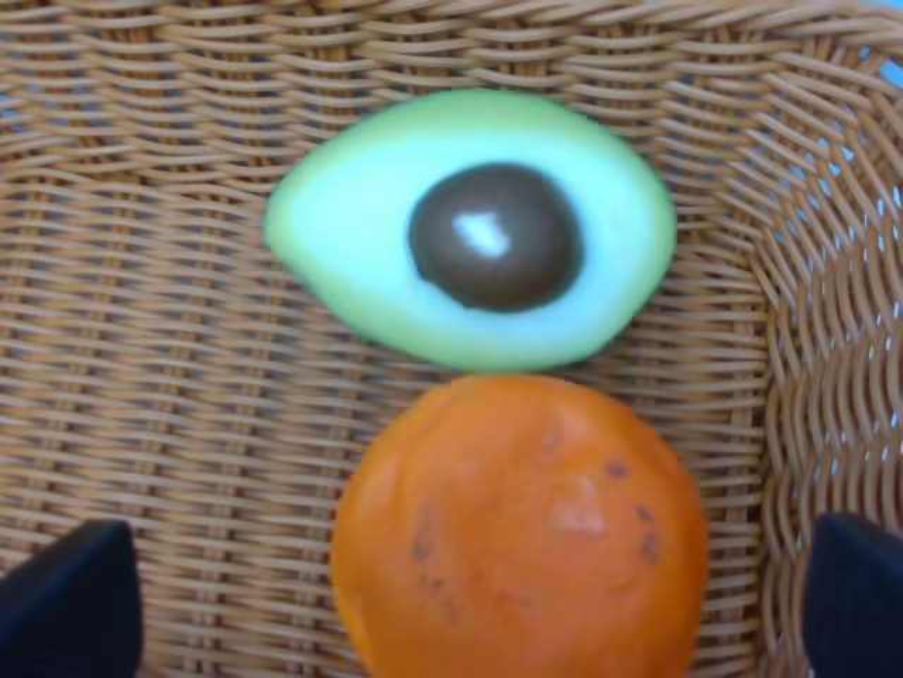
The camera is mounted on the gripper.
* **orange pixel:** <522, 530>
